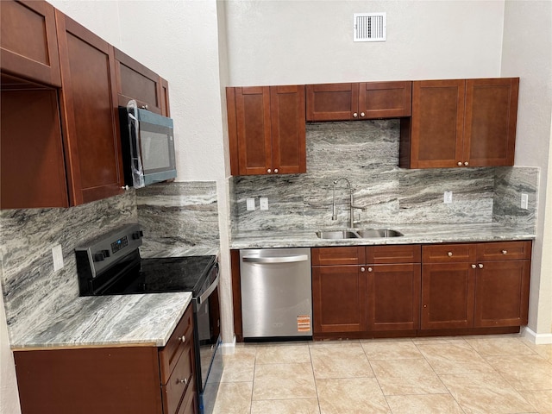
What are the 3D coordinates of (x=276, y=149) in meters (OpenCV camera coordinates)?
(0.00, -0.49, 3.23)

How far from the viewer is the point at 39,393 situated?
1.56 metres

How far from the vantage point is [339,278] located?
3145mm

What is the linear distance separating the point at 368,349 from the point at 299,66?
2.55 m

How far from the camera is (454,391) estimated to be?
8.33ft

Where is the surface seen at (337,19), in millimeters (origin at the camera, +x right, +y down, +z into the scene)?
(557, -1694, 3426)

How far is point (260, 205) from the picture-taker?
3.63 metres

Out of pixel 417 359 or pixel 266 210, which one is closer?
pixel 417 359

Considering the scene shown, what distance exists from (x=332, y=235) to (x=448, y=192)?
1.19 m

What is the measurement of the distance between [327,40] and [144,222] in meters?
2.28

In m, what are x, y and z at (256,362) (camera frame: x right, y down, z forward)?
(-0.15, 1.22, 2.97)

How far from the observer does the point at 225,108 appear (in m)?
3.11

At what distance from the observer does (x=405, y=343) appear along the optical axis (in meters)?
3.18

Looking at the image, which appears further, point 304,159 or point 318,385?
point 304,159

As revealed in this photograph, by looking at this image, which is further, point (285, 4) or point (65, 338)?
point (285, 4)

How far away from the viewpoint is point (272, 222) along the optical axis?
3.65m

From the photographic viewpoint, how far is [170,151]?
8.48 feet

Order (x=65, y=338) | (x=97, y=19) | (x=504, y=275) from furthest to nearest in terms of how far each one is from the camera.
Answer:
1. (x=504, y=275)
2. (x=97, y=19)
3. (x=65, y=338)

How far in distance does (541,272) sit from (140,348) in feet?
10.0

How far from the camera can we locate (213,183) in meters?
2.98

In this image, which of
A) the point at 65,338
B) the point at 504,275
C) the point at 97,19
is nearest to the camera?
the point at 65,338

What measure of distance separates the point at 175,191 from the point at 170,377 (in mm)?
1643

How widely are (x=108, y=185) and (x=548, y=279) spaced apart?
3288mm
